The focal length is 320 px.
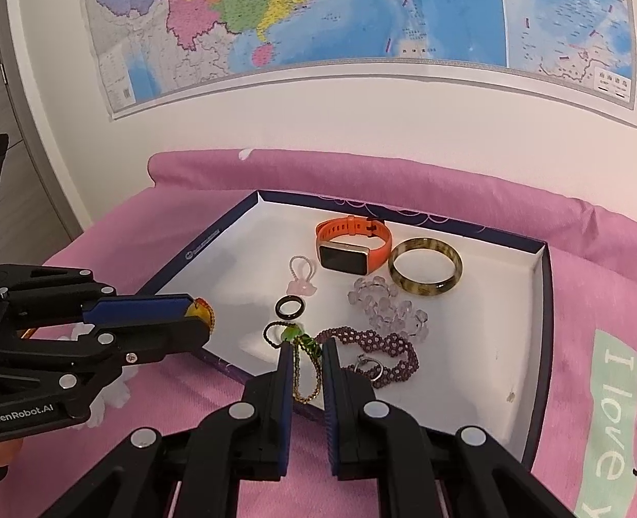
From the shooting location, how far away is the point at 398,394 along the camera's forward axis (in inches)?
6.80

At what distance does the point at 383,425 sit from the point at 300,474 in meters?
0.11

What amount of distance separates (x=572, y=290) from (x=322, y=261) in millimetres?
217

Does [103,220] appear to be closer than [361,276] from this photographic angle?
No

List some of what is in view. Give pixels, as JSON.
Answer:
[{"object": "green-beaded cord", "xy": [306, 370]}]

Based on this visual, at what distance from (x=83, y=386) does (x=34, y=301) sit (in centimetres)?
6.9

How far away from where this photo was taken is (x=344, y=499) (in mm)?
129

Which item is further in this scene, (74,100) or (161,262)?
(74,100)

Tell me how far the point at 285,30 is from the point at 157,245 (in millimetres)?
297

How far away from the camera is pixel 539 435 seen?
107 millimetres

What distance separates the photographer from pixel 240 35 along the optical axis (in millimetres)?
320

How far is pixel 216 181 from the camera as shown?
471 millimetres

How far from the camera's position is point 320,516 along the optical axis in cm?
12.2

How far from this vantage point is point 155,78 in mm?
441

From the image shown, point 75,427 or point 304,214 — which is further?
point 304,214

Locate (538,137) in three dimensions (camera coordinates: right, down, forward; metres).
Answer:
(0.210, -0.117, 0.231)

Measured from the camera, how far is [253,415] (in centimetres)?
7.5

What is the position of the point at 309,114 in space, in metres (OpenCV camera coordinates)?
(-0.009, -0.175, 0.356)
